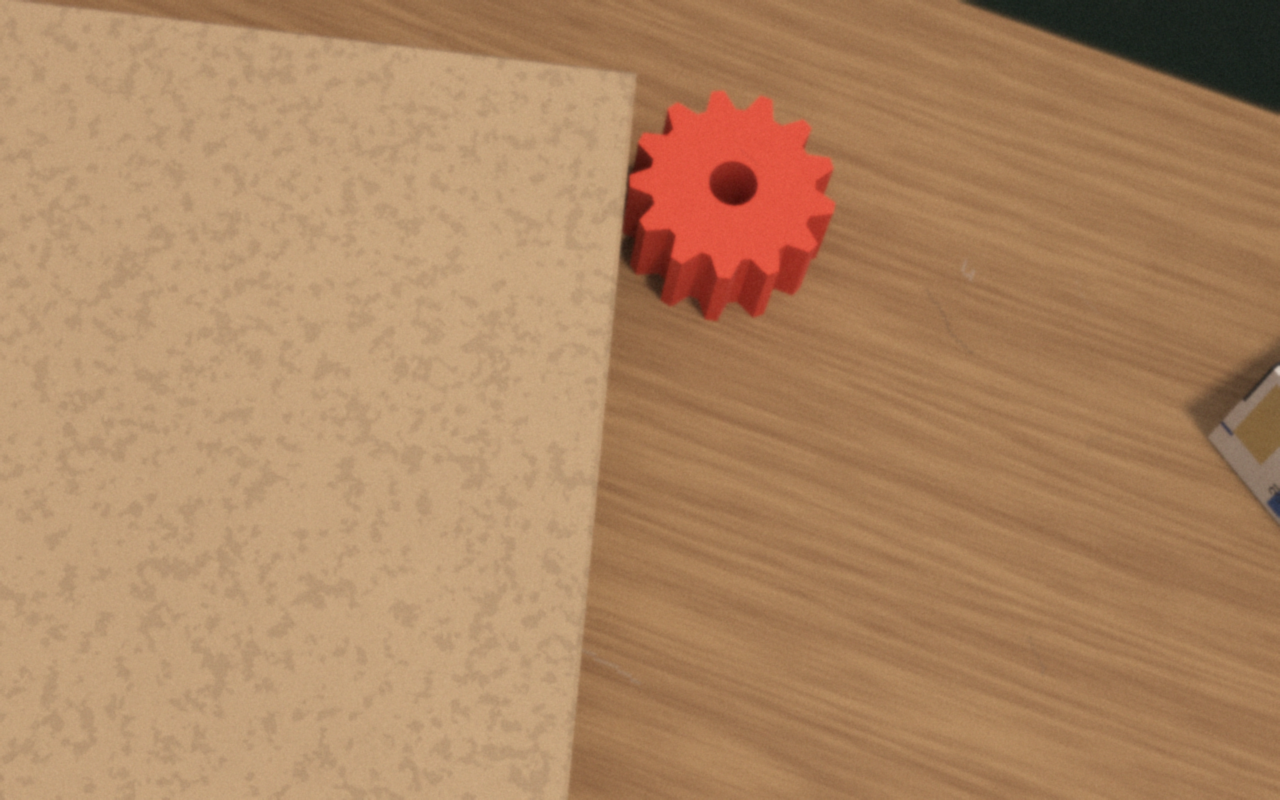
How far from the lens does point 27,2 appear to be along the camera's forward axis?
402 millimetres

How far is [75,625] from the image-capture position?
1.201ft

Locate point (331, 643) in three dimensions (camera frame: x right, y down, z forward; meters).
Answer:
(-0.047, 0.037, 0.369)

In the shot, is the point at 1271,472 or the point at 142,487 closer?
the point at 142,487

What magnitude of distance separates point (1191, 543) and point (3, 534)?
0.638 feet

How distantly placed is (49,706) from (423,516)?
6.2 cm

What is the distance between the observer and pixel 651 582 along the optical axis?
1.319ft

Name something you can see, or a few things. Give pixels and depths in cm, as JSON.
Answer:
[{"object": "gear", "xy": [727, 205], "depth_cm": 40.7}]

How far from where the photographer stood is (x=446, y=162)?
0.399 meters

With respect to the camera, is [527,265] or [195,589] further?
[527,265]

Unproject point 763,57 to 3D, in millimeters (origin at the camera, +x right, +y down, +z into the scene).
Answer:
(22, -61, 439)

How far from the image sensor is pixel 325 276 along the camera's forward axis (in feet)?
1.278

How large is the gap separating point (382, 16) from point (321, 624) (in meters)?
0.121

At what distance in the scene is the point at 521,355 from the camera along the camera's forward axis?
38.8 cm

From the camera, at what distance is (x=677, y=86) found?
0.435 metres

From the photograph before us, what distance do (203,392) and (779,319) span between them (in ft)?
0.332

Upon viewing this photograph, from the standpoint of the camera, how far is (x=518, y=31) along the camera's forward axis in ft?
1.431
